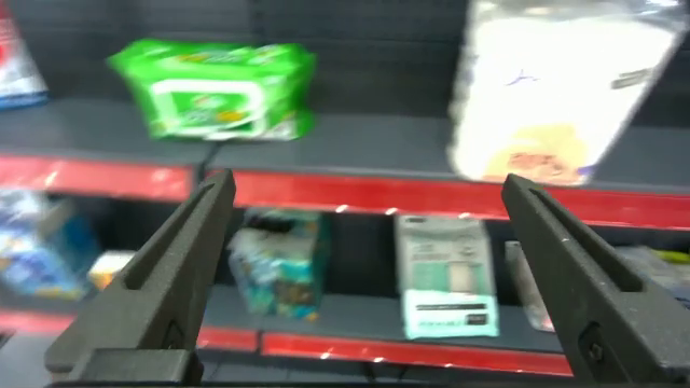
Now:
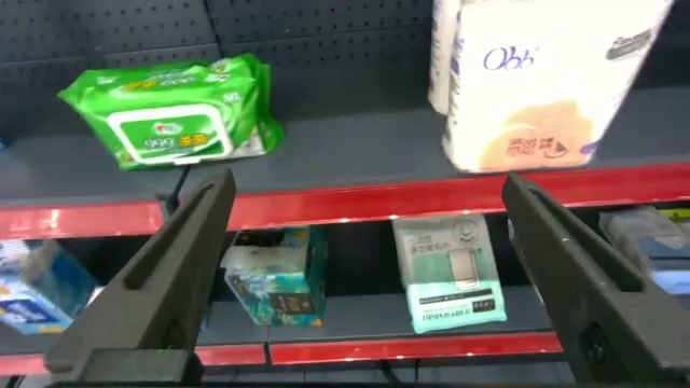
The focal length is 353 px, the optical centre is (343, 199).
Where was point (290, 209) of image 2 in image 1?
[312, 193]
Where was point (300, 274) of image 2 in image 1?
[304, 263]
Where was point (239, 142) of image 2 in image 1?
[272, 125]
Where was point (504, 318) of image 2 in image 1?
[494, 334]
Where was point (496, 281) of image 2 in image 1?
[491, 297]
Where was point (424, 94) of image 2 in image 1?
[444, 105]
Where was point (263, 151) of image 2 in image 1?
[292, 136]
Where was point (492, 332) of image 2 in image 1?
[479, 346]
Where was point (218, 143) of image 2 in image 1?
[250, 123]
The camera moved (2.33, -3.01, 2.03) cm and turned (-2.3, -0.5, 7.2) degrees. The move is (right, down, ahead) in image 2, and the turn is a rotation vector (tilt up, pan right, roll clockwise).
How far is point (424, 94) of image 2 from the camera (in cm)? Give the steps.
Match in image 1: (444, 105)
Lens distortion: small
With the camera's turn undone = (444, 105) rotated by (2.3, 0.5, -7.2) degrees = (435, 77)
Parallax in y = 77 - 94 = -17 px
Pixels from centre = 77 - 199 = -122 px
Depth = (focal length * move down - pixels from centre * move ahead) / parallax = (353 * (-3.01) - (-122) * 2.03) / (-17) = (-1062.53 - (-247.66)) / (-17) = -814.87 / (-17) = 47.9 cm
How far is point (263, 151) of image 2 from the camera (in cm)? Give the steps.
Match in image 1: (292, 136)
Lens distortion: small
With the camera's turn undone = (292, 136) rotated by (2.3, 0.5, -7.2) degrees = (286, 128)
Parallax in x = 286 - 263 = 23 px
Pixels from centre = 286 - 343 = -57 px
Depth = (focal length * move right - pixels from centre * move ahead) / parallax = (353 * 2.33 - (-57) * 2.03) / 23 = (822.49 - (-115.71)) / 23 = 938.2 / 23 = 40.8 cm
